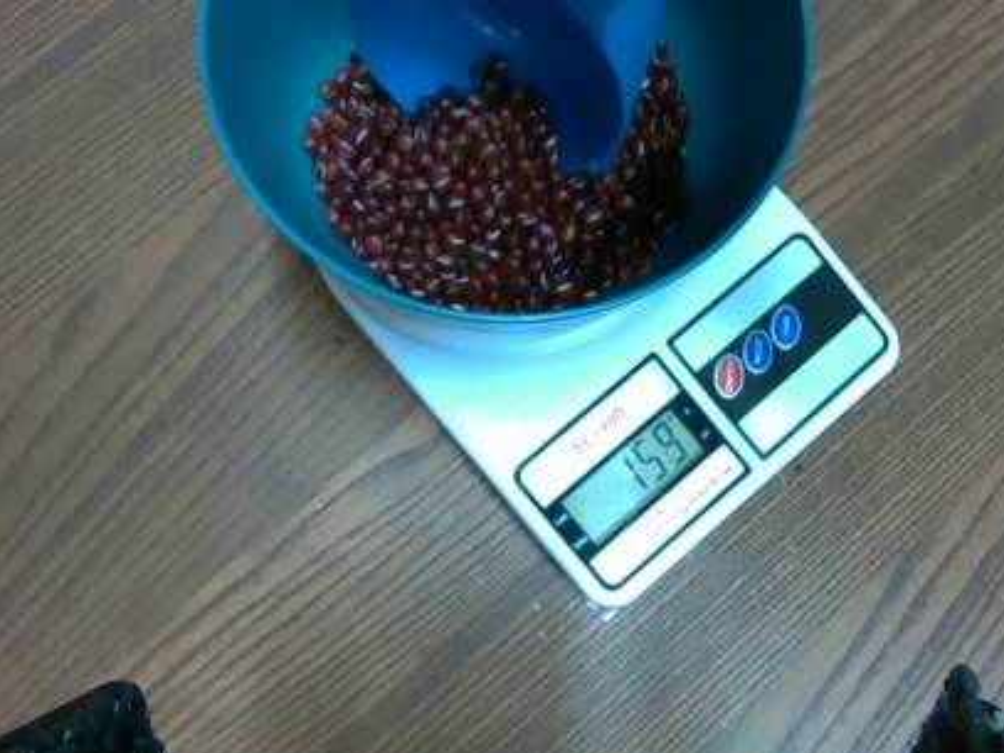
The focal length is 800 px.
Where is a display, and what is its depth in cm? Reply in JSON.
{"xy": [650, 465], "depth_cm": 28.5}
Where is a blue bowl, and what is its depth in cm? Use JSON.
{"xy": [270, 40], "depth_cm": 24.1}
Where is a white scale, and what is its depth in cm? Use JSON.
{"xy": [627, 416], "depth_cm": 28.5}
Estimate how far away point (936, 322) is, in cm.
31.7
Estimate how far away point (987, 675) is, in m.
0.297
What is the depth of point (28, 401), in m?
0.296
